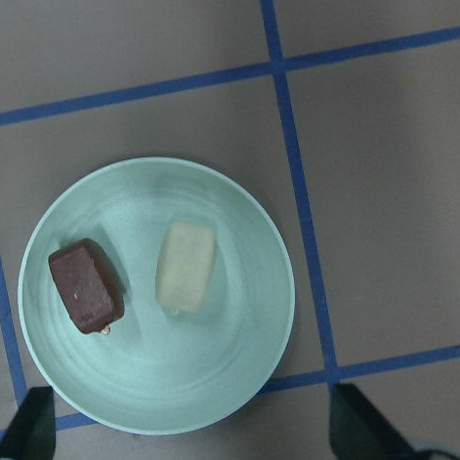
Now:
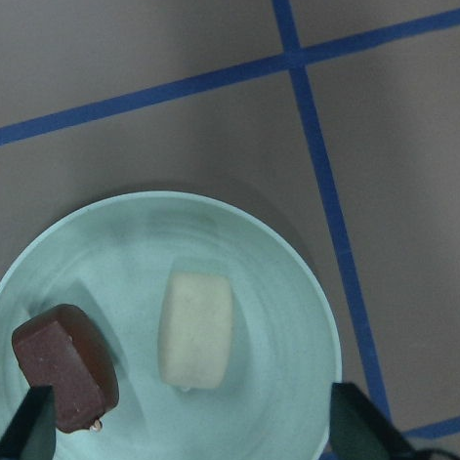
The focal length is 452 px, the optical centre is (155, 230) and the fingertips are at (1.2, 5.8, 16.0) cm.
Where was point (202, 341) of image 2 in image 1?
[189, 269]
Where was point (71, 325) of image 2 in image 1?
[94, 252]
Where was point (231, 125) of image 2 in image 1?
[226, 114]
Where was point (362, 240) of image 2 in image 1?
[321, 211]
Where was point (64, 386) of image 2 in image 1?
[86, 296]
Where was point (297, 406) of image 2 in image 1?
[259, 336]
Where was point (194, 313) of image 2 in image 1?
[185, 248]
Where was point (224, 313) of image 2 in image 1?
[206, 251]
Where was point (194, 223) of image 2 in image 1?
[191, 186]
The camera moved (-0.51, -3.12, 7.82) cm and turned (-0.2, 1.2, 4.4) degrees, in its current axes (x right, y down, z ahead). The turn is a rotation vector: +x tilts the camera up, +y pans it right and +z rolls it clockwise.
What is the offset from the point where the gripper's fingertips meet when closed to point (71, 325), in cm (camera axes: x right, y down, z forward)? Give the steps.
Match in image 1: (94, 252)
Lens distortion: small
Corrected for the turn = (94, 252) rotated by (0.2, -1.2, -4.4) degrees = (86, 255)
Parallax in y = 255 - 325 = -70 px
Pixels from centre = 255 - 230 = 25 px
Depth = (focal length * move down - pixels from centre * move ahead) / parallax = (452 * (-3.12) - 25 * 7.82) / (-70) = (-1410.24 - 195.5) / (-70) = -1605.74 / (-70) = 22.9 cm
Right of the camera = (x - centre x) * depth / focal length = (71 - 155) * 22.9 / 452 = -4.3 cm
Down from the camera = (y - centre y) * depth / focal length = (325 - 230) * 22.9 / 452 = 4.8 cm
Offset = (right, down, depth) - fingertips = (-4.3, 4.8, 22.9) - (1.2, 5.8, 16.0) = (-5.5, -1.0, 6.9) cm
Between the fingers? no
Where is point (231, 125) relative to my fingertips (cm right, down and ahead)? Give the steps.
Match in image 1: (226, 114)
Lens distortion: small
Corrected for the turn = (226, 114) rotated by (0.2, -1.2, -4.4) degrees = (207, 108)
Parallax in x = 207 - 231 = -24 px
Pixels from centre = 207 - 155 = 52 px
Depth = (focal length * move right - pixels from centre * move ahead) / parallax = (452 * (-0.51) - 52 * 7.82) / (-24) = (-230.52 - 406.64) / (-24) = -637.16 / (-24) = 26.5 cm
Right of the camera = (x - centre x) * depth / focal length = (231 - 155) * 26.5 / 452 = 4.5 cm
Down from the camera = (y - centre y) * depth / focal length = (125 - 230) * 26.5 / 452 = -6.2 cm
Offset = (right, down, depth) - fingertips = (4.5, -6.2, 26.5) - (1.2, 5.8, 16.0) = (3.3, -12.0, 10.5) cm
Between the fingers? no
